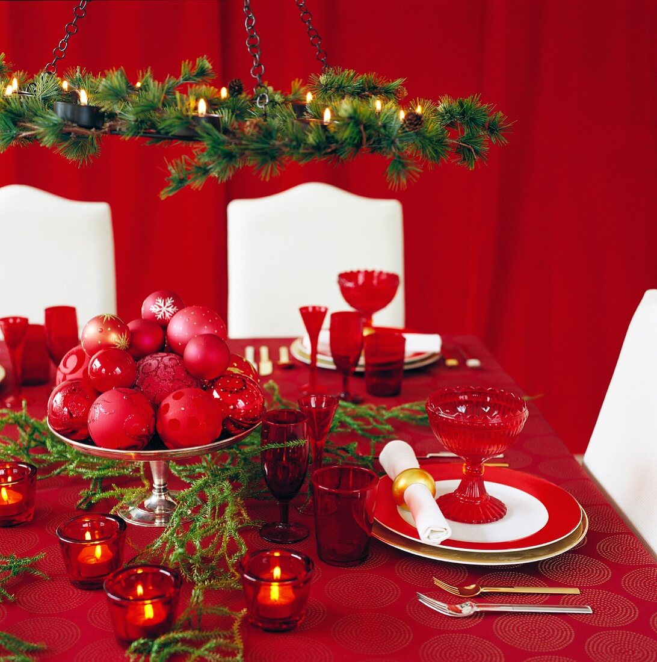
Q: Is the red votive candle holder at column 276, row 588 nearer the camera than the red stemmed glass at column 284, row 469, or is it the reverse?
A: the red votive candle holder
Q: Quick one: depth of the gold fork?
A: about 1.53 m
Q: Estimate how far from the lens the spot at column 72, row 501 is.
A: about 1.80 m
